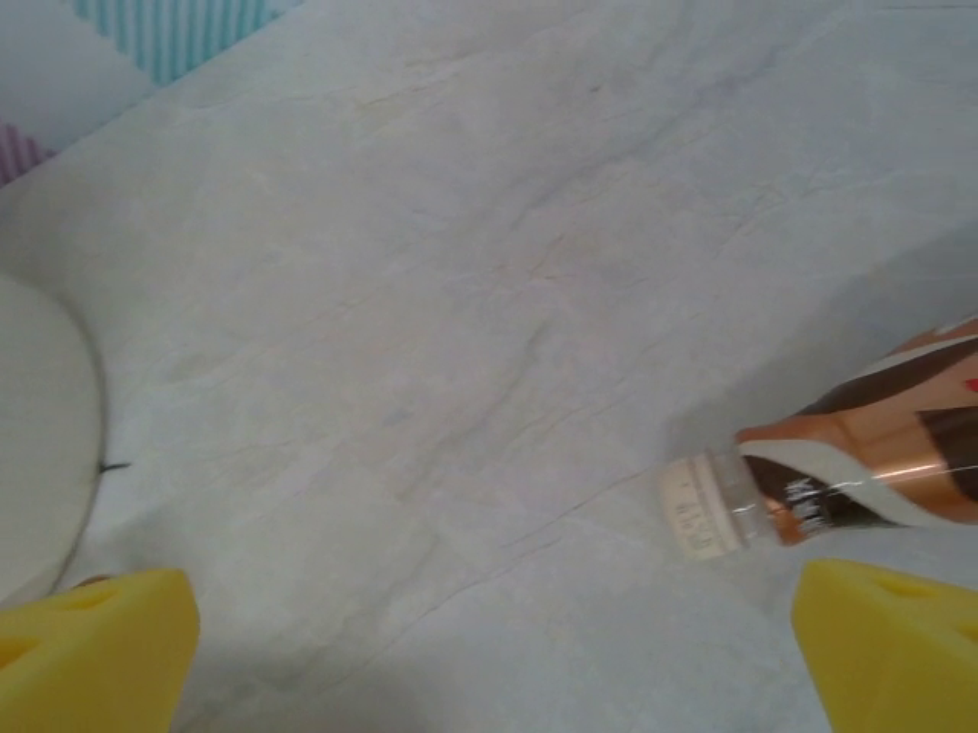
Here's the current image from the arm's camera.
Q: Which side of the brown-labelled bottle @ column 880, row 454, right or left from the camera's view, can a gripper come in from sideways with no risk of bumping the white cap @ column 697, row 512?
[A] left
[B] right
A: B
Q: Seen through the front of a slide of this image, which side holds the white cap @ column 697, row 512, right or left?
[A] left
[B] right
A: B
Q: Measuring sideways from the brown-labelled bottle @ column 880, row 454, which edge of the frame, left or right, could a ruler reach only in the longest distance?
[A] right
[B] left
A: B
